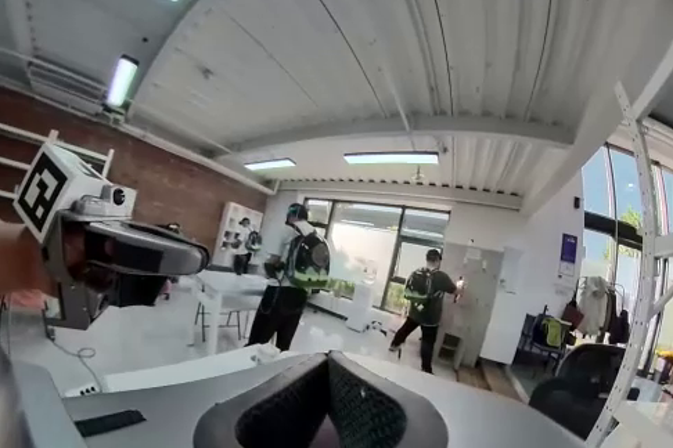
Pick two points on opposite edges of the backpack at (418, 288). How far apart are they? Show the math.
Physical span: about 45.4 cm
Opposite edges: (418, 268), (418, 303)
Span in the image = 303 - 268 = 35 px
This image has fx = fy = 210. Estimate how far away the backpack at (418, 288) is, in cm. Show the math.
Depth = focal length * physical span / span in the image = 210 * 45.4 / 35 = 272.4 cm
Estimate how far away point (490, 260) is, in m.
2.69
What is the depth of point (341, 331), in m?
3.62
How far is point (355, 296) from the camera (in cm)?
387.2
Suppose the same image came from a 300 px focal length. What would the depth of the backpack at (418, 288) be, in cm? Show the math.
Depth = focal length * physical span / span in the image = 300 * 45.4 / 35 = 389.1 cm
